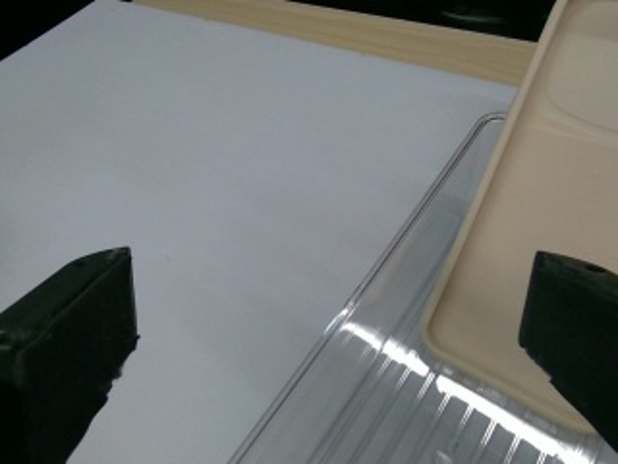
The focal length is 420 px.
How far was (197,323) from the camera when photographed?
0.763ft

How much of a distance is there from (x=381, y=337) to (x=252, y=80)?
0.25m

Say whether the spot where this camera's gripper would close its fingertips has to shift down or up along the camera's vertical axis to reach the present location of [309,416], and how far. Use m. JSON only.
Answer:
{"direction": "down", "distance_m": 0.079}

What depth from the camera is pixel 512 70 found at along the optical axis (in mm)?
307

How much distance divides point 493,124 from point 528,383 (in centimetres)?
16.8

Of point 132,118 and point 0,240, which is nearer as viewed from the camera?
point 0,240

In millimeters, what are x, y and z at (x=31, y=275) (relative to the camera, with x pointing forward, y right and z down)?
(273, -188, 29)

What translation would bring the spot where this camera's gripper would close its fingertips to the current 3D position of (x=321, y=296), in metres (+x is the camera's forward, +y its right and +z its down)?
(0.117, 0.004, 0.029)

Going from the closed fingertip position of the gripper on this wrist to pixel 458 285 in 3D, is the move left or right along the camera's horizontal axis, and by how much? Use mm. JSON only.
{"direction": "right", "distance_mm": 65}

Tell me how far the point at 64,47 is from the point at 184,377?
43.5cm

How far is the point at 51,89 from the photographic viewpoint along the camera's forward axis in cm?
41.1

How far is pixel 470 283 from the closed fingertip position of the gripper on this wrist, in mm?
106

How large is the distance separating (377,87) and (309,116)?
5.6 cm

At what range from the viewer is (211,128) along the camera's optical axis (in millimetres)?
329

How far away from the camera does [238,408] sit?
0.20 meters

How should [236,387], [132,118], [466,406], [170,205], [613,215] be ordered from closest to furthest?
[613,215] < [466,406] < [236,387] < [170,205] < [132,118]

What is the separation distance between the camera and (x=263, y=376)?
8.25 inches

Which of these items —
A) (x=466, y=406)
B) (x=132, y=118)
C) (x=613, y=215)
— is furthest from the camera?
(x=132, y=118)

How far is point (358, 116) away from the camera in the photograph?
1.007 feet

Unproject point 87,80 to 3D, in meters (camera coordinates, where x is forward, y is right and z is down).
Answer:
(0.408, -0.223, -0.153)

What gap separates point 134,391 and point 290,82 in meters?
0.26

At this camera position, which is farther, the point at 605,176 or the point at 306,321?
the point at 306,321

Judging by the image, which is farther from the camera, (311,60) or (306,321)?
(311,60)

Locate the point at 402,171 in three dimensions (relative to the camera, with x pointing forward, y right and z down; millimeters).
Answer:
(271, 59, -39)

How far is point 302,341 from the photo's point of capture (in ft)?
0.71

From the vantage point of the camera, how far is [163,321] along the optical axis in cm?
23.7

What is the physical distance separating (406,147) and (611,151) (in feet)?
0.42
